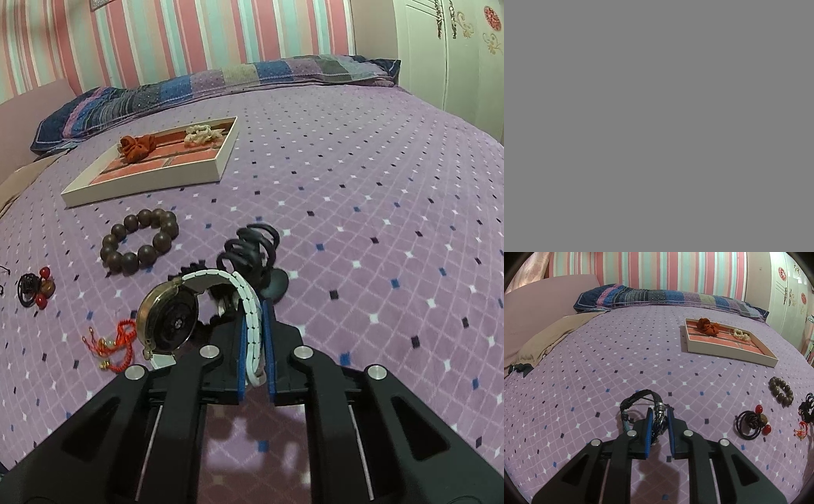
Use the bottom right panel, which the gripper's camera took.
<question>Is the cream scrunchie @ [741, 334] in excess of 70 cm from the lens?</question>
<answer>No.</answer>
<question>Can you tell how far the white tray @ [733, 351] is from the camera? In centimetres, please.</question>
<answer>About 26.8 cm from the camera.</answer>
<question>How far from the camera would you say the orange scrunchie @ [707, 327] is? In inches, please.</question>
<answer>The camera is 15.3 in from the orange scrunchie @ [707, 327].</answer>
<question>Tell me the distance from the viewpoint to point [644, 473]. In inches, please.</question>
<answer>The camera is 4.1 in from point [644, 473].</answer>
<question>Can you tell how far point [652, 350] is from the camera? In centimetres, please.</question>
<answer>Maybe 29.9 cm.</answer>
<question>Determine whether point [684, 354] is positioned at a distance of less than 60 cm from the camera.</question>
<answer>Yes.</answer>
